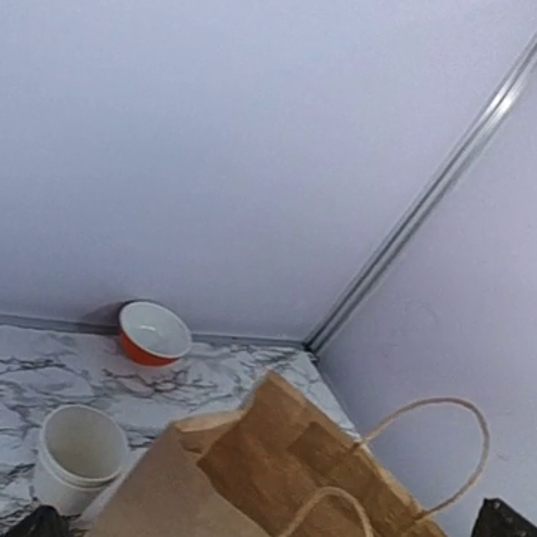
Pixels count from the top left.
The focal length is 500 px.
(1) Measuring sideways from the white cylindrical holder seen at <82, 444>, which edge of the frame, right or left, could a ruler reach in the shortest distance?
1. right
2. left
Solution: 2. left
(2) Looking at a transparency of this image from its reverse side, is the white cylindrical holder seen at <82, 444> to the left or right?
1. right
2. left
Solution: 1. right
